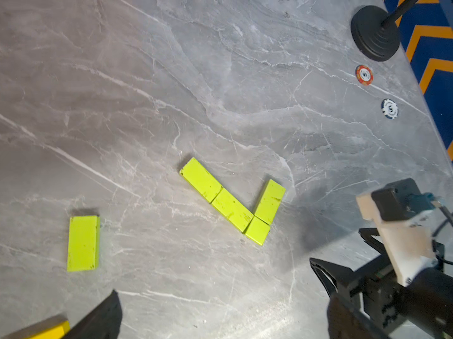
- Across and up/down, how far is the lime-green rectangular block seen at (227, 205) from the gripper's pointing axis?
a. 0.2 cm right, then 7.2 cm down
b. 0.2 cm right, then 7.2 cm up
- a
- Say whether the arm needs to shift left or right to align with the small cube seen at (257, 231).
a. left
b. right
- b
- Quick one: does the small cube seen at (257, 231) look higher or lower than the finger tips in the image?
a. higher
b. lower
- a
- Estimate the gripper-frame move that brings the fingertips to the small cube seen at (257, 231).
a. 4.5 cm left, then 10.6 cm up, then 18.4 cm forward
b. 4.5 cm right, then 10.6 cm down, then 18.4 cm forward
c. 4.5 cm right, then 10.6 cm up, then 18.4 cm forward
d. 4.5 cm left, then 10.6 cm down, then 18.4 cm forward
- b
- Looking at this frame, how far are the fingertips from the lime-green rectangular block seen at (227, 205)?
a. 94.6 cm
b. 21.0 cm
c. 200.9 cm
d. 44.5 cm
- b
